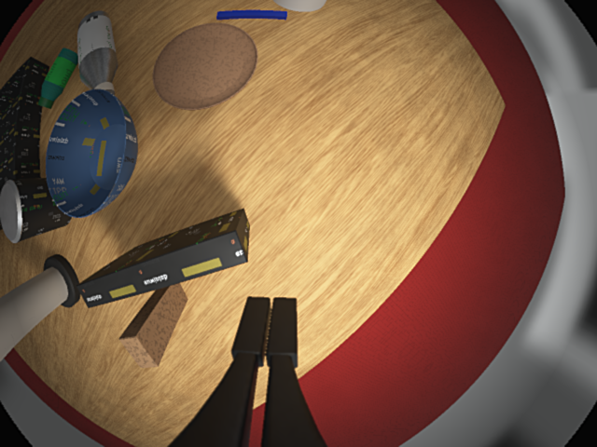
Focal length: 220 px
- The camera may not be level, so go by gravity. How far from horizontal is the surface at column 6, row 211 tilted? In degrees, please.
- About 0 deg
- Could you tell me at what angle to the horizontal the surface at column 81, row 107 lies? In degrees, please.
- About 77 deg
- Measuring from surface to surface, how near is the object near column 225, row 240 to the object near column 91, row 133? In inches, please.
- About 2 in
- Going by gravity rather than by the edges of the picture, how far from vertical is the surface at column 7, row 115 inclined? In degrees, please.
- About 89 deg
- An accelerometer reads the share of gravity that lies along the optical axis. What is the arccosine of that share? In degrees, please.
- About 16 deg
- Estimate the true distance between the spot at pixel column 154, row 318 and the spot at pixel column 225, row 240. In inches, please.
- About 5 in
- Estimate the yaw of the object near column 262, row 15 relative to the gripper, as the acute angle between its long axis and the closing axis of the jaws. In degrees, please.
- About 1 deg
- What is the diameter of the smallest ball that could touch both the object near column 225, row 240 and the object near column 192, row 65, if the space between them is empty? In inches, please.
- About 5 in
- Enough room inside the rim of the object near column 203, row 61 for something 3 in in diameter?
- Yes
